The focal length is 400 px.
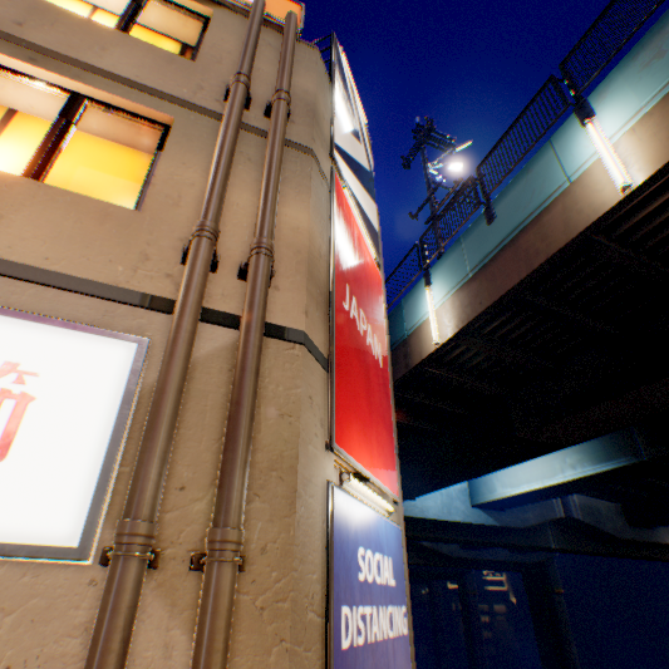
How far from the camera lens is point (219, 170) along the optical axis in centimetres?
409

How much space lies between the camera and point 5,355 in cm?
252

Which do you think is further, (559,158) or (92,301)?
(559,158)

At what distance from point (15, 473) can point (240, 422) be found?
53.3 inches

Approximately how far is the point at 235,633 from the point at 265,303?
7.97 feet

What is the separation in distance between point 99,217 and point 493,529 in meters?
23.5

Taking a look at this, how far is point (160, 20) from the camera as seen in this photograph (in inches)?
258

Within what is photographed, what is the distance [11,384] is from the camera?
245 centimetres

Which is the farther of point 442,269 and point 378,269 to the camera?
point 442,269

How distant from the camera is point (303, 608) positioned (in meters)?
2.79

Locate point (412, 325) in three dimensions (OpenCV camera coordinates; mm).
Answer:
(2277, -228, 12127)

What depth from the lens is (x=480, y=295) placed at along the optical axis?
9661 mm

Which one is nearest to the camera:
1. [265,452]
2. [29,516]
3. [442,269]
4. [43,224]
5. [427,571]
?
[29,516]

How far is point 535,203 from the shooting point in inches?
343

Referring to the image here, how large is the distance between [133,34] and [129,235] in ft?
15.5

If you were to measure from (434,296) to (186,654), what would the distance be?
10220 mm

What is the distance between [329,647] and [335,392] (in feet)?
7.24

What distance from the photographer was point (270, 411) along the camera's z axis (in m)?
3.35

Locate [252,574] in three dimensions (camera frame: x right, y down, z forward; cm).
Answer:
(-57, 166, 265)

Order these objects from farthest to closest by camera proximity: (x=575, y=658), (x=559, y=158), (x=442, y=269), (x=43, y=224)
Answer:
1. (x=575, y=658)
2. (x=442, y=269)
3. (x=559, y=158)
4. (x=43, y=224)

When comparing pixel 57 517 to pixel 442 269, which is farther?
pixel 442 269

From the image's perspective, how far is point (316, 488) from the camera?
11.3 ft

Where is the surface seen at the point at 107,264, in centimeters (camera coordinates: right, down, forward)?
(-199, -61, 344)
